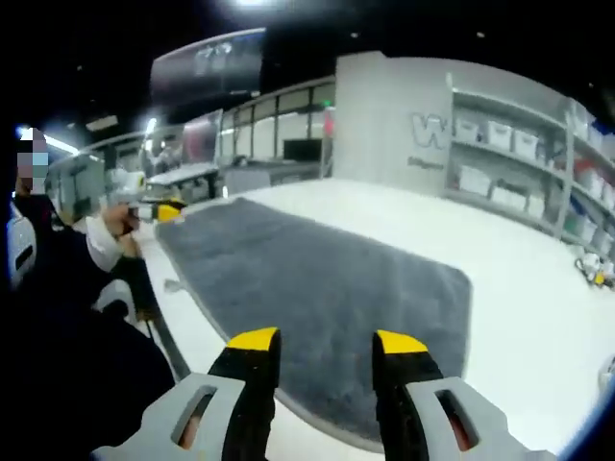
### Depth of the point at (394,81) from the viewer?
about 2.08 m

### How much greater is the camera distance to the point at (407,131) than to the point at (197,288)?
about 2.06 m

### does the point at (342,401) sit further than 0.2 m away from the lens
no

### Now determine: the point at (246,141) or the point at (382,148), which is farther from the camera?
the point at (246,141)

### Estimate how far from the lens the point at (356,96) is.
about 2.39 m

